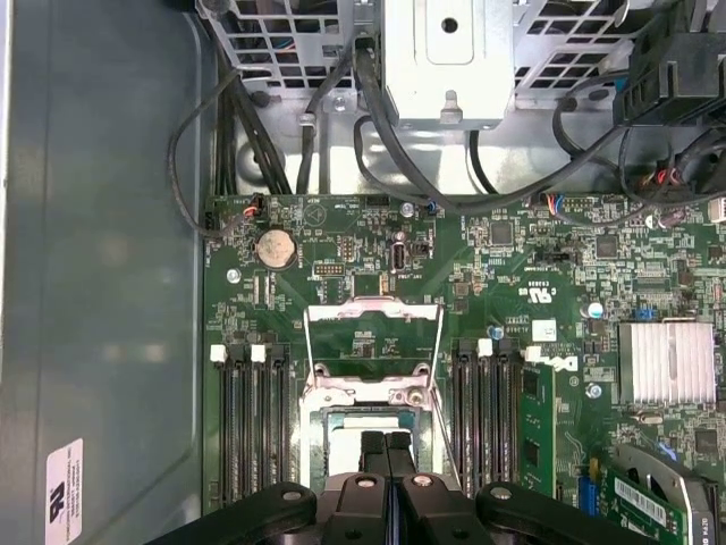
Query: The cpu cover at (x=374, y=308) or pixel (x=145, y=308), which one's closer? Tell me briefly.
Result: I'd say pixel (x=145, y=308).
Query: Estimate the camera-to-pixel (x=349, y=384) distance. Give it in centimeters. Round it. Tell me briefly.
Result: It's roughly 23 cm from the lens.
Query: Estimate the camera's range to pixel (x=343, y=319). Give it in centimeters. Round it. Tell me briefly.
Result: Close to 24 cm.
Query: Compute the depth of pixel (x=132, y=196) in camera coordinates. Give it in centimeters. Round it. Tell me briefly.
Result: I'd estimate 17 cm.
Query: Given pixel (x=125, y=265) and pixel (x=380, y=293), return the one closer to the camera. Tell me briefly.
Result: Should be pixel (x=125, y=265).
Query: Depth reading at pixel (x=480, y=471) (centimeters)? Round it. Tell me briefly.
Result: Its depth is about 24 cm.
